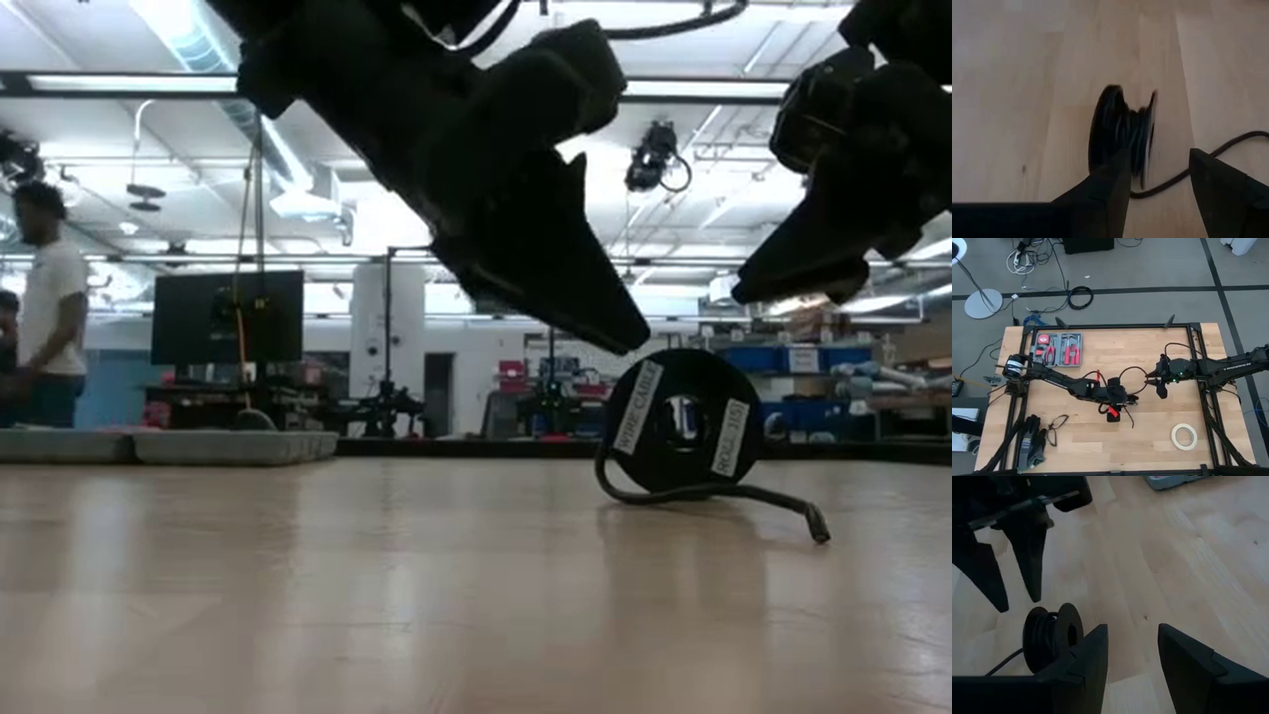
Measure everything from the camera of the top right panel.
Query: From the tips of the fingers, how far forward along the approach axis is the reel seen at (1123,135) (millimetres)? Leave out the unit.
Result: 30
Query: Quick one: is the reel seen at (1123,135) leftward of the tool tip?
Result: yes
